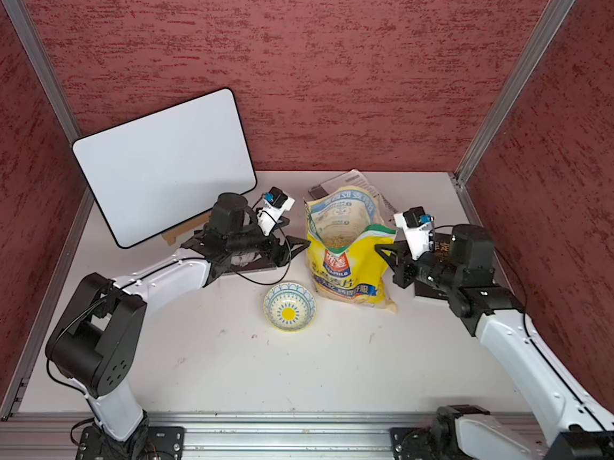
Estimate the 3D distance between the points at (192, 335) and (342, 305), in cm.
36.2
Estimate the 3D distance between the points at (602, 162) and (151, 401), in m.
1.031
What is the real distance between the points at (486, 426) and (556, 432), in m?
0.196
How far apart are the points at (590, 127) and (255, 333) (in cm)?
83.5
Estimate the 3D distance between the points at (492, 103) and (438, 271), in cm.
64.5
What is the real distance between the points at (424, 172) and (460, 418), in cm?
80.1
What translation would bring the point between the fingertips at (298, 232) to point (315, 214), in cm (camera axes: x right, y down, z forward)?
3.5, -4.1, -0.8
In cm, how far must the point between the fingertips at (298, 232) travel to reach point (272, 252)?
10.6
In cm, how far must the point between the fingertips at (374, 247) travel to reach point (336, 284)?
11.6
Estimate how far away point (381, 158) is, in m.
1.232
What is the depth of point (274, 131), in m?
1.143
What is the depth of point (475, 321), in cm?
57.8
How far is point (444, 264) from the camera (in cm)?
70.3
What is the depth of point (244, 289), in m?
0.972
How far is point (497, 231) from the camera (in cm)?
111.2
